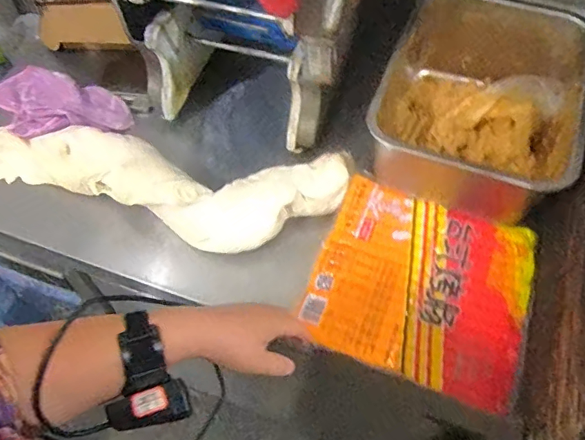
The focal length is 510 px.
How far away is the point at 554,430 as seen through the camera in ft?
1.661

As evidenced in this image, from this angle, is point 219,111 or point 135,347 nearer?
point 135,347

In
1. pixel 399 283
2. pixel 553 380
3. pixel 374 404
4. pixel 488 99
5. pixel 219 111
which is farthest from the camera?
pixel 374 404

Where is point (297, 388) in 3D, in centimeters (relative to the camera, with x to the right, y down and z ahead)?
(1.3, 44.5, 133.1)

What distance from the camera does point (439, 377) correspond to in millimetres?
596

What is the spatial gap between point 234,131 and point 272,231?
21.4 cm

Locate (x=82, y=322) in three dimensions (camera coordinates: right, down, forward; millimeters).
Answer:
(-185, 90, 436)

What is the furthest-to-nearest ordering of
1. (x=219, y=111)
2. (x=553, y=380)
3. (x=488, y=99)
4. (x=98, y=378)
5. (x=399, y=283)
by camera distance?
(x=219, y=111)
(x=488, y=99)
(x=399, y=283)
(x=553, y=380)
(x=98, y=378)

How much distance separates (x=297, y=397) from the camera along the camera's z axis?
1330 mm

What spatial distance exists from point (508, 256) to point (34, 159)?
71.8cm

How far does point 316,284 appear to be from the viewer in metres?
0.657

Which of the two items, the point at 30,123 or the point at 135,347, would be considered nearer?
the point at 135,347

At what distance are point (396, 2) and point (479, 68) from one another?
251mm

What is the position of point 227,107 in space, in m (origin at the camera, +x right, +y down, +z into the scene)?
(-0.111, -0.191, 0.863)

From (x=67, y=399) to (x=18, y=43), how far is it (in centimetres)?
125.5

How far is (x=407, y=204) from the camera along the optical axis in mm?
729

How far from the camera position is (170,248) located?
0.804m

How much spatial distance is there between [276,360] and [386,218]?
290 millimetres

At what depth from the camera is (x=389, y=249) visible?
0.691m

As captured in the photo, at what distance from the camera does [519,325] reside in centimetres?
63.0

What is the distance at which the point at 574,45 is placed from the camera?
0.819 m

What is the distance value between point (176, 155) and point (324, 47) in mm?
327
